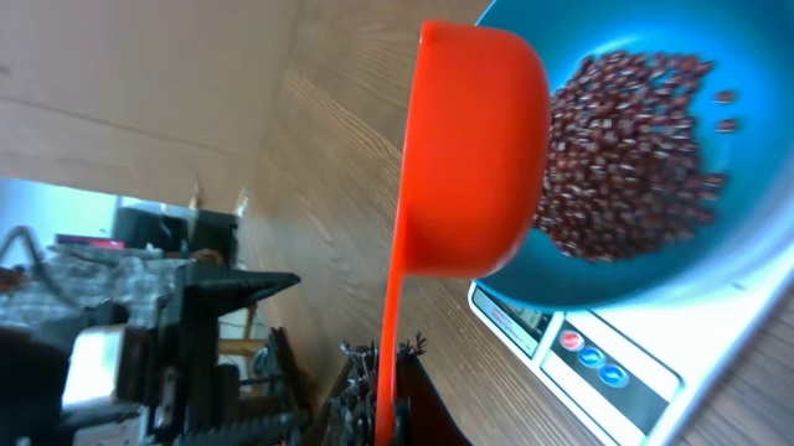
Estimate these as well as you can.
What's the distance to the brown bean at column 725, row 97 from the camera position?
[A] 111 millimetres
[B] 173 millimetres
[B]
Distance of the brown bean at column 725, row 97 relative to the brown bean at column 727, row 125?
13 millimetres
